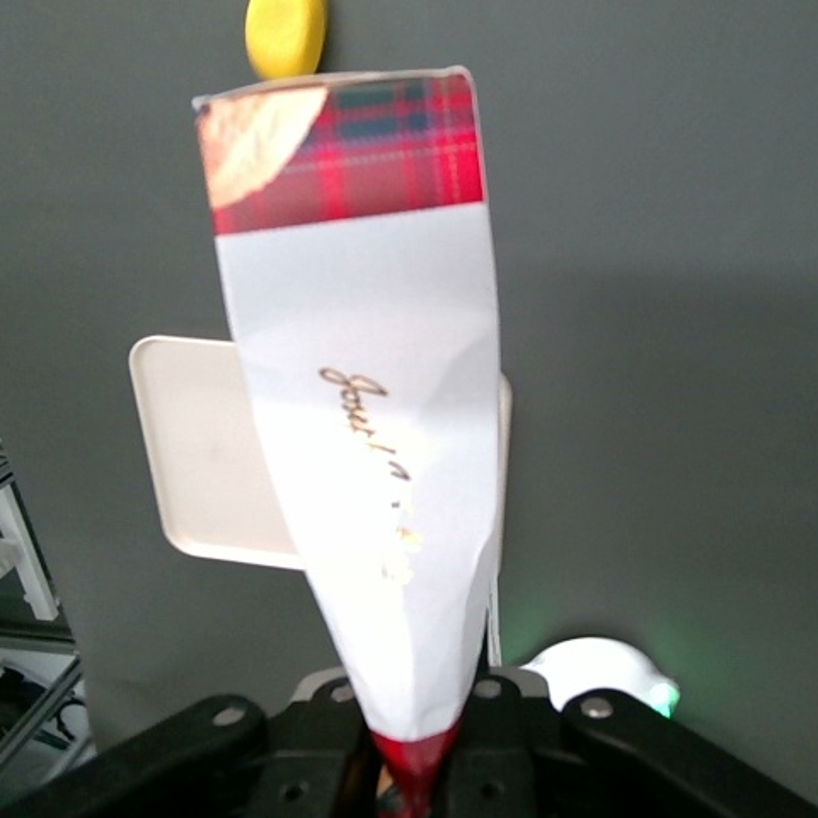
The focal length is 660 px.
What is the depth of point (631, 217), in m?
0.541
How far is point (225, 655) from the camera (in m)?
0.816
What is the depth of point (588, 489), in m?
0.646
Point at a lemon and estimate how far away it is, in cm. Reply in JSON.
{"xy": [283, 29], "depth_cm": 48.9}
